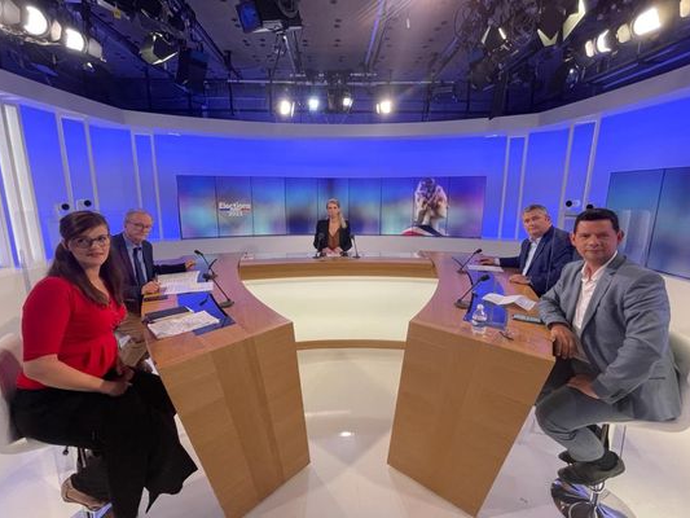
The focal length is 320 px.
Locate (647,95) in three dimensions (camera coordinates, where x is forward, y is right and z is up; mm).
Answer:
(3361, 3129, 1692)

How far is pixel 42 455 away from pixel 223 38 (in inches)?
176

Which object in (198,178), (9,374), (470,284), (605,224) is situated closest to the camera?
(9,374)

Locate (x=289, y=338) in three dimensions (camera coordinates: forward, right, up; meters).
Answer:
(1.68, -0.29, -0.41)

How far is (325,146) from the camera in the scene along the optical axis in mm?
6162

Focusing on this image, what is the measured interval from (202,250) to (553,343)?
5498mm

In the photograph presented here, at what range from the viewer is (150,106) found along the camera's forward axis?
5.40 meters

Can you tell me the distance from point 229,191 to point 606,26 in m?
5.37

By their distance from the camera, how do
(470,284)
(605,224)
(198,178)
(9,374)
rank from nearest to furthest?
(9,374)
(605,224)
(470,284)
(198,178)

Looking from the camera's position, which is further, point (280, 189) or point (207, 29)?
point (280, 189)

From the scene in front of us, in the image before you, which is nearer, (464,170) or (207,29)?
(207,29)

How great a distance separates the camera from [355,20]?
3523 mm

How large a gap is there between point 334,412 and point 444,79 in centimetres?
550

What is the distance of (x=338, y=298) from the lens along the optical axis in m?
3.59

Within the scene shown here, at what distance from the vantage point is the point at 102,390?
1.28 m

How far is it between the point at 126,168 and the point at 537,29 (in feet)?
18.5

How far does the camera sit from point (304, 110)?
20.5ft

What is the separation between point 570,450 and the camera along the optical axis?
1.59m

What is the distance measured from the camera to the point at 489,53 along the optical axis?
129 inches

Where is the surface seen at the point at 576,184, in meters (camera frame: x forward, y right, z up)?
(4.70, 3.35, 1.08)

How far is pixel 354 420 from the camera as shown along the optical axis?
2428mm

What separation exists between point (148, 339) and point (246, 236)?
4.67m

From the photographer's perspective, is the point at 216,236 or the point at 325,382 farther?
the point at 216,236
